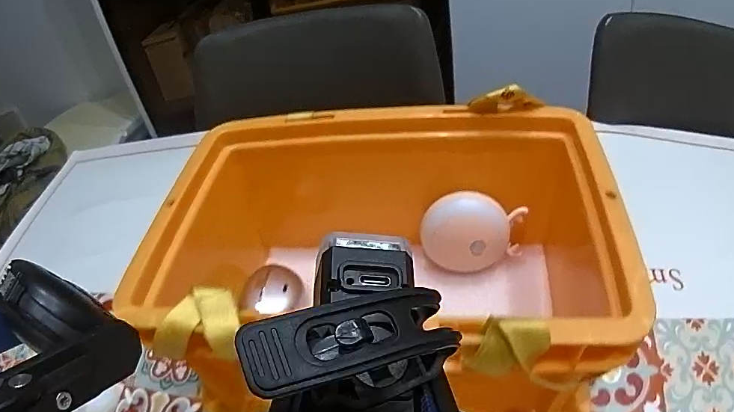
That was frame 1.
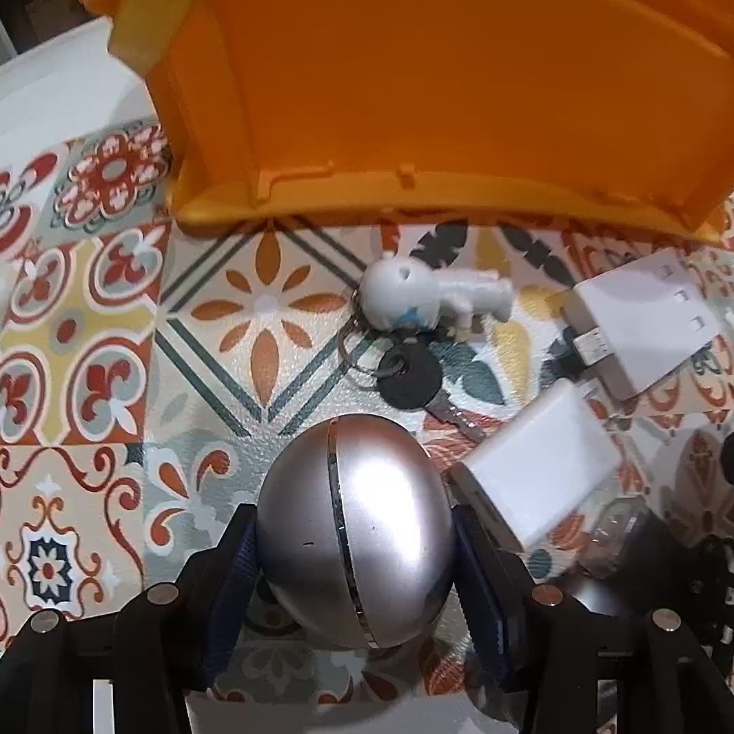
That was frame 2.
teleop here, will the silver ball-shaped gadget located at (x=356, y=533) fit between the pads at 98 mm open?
yes
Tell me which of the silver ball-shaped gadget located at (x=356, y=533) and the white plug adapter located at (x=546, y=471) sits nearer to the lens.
silver ball-shaped gadget
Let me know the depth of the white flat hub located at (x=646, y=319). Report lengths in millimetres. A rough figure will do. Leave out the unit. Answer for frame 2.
139
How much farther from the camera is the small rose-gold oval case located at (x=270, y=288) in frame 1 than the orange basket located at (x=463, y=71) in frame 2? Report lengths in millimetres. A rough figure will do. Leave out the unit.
267
